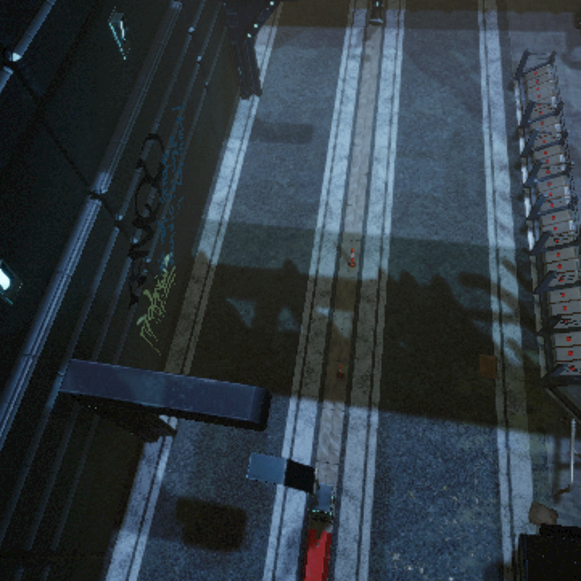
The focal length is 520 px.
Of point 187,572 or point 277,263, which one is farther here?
point 277,263

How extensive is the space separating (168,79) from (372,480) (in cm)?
1065

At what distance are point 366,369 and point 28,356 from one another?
8.39 m

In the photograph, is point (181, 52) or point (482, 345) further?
point (482, 345)

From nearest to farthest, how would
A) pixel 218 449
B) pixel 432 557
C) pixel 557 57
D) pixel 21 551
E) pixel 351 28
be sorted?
1. pixel 21 551
2. pixel 432 557
3. pixel 218 449
4. pixel 557 57
5. pixel 351 28

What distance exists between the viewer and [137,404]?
885 cm

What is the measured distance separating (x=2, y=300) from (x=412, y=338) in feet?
33.0

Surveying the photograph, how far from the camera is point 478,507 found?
40.7ft

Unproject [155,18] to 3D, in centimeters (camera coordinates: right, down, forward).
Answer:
(-311, -625, 1107)

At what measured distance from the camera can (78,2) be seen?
308 inches

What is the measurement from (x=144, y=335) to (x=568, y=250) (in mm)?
11439

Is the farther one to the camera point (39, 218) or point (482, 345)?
point (482, 345)

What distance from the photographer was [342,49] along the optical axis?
19.1 m

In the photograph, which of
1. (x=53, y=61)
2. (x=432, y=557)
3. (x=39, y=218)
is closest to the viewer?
(x=53, y=61)

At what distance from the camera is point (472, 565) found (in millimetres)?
11946

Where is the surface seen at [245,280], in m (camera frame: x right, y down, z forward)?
(-1.36, -0.35, 15.20)

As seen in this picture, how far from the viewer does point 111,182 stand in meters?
9.80

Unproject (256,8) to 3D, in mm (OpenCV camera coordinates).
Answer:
(-1043, -8611, 14799)

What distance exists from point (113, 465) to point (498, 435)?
9080 mm

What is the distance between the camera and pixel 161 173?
478 inches

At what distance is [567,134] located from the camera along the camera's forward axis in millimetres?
15138

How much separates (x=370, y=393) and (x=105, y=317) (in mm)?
6888

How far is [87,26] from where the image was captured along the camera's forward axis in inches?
336
